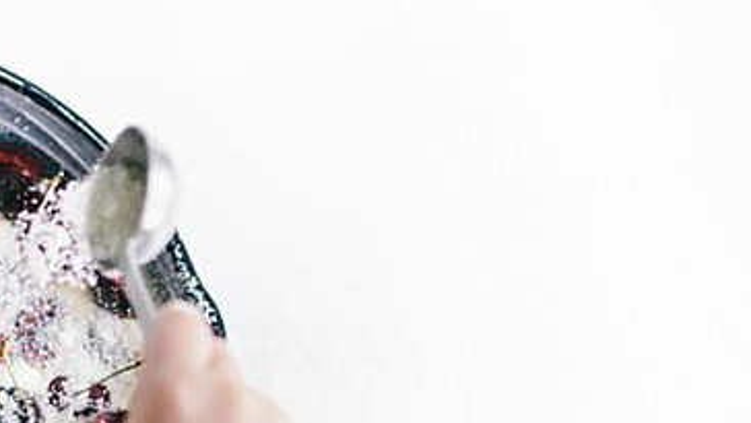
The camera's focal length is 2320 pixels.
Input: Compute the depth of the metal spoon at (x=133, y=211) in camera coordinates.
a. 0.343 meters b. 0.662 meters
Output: b.
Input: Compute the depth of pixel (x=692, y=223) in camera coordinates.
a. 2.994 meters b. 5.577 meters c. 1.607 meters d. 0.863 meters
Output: d.
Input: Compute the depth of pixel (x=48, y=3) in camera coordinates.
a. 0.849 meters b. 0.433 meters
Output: a.
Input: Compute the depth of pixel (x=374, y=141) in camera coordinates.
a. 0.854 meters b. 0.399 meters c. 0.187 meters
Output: a.
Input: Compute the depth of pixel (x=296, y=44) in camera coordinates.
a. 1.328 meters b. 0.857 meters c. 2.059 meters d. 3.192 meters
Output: b.
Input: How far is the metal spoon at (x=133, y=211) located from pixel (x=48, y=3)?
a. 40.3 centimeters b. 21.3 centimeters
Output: b.
